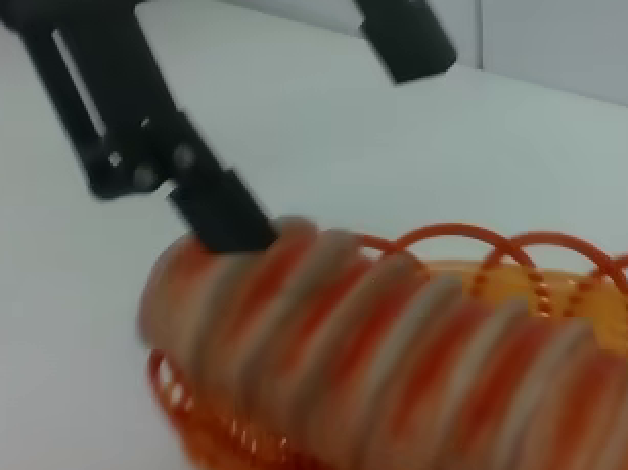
From where the camera sits, does the table at (x=373, y=144) lie nearer than pixel (x=516, y=287)?
no
Along the viewing direction, how far away is pixel (x=74, y=438) (mm)?
around 390 mm
Tell me the distance from the camera to the bread at (x=434, y=379). Measure in mm.
around 281 mm
From where this photo was taken, how far away is pixel (x=80, y=407) (mm)?
around 406 mm
Depth reading at pixel (x=33, y=182) (mm)?
around 596 mm
The bread at (x=434, y=379) and the table at (x=373, y=144): distance (mm)?
around 329 mm
is pixel (x=9, y=127) more distant from the lens than pixel (x=334, y=215)
yes
what is distance of pixel (x=33, y=219) to the camera
Measure in mm.
around 556 mm
